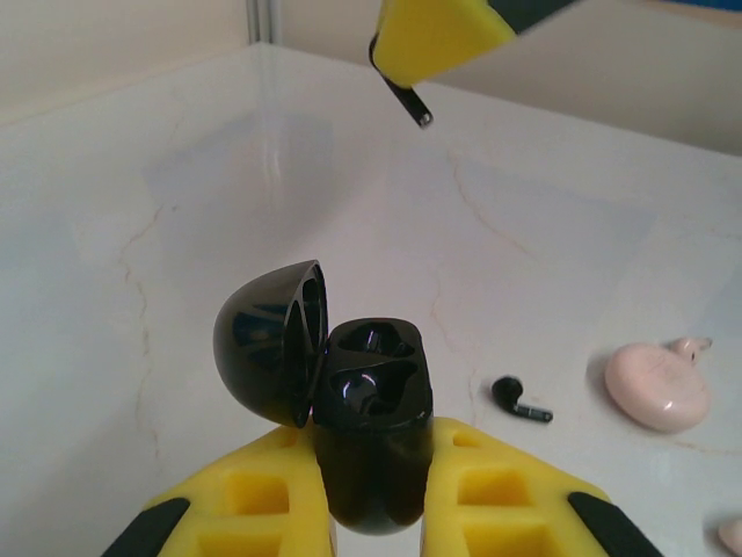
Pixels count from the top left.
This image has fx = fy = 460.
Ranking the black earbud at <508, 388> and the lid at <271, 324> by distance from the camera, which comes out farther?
the black earbud

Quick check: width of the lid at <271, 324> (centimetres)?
2.2 cm

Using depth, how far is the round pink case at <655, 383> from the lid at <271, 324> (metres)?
0.226 m

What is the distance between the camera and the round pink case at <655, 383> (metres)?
0.229 m

